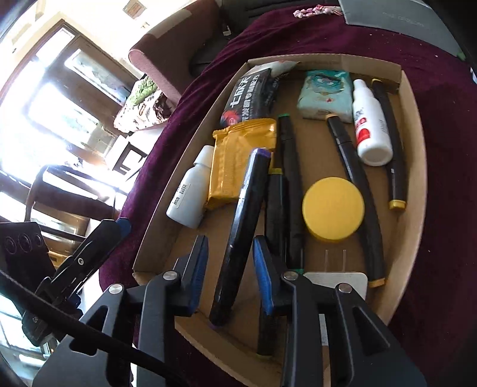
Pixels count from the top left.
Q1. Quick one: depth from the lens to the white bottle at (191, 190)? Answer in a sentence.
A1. From where the picture was taken, the white bottle at (191, 190) is about 15 centimetres away.

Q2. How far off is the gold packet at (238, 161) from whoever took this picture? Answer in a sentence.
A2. The estimated depth of the gold packet at (238, 161) from the camera is 14 centimetres.

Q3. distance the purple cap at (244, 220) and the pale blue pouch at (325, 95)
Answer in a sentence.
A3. Measured in 3D, the distance from the purple cap at (244, 220) to the pale blue pouch at (325, 95) is 13 centimetres.

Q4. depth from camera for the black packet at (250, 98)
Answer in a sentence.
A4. In camera coordinates, the black packet at (250, 98) has a depth of 15 centimetres.

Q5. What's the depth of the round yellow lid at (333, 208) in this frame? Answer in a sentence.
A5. The round yellow lid at (333, 208) has a depth from the camera of 9 centimetres.

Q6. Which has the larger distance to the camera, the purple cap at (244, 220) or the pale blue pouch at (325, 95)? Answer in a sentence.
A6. As for the purple cap at (244, 220) and the pale blue pouch at (325, 95), the farther away is the pale blue pouch.

